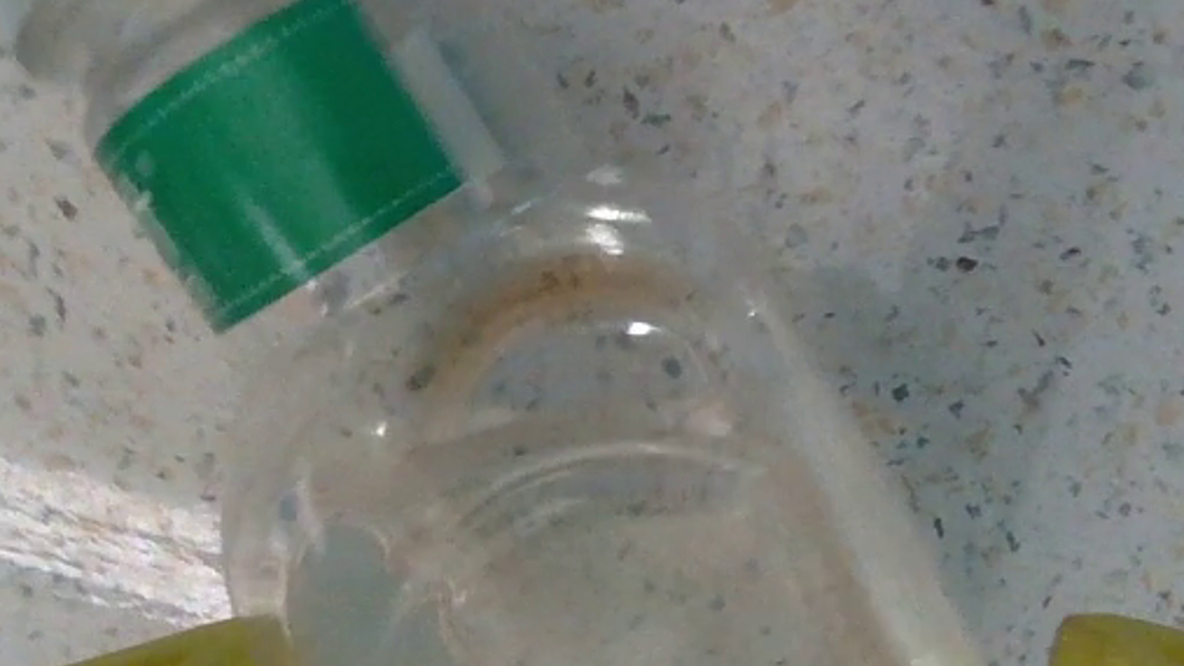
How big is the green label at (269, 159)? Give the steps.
Physical span ≈ 2.4 cm
Opposite edges: (159, 228), (401, 78)
Apparent span = sqrt((401 - 159)^2 + (228 - 78)^2) = 285 px
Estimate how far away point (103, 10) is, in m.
0.112
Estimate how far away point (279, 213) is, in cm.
7.1
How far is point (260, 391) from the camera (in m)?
0.124
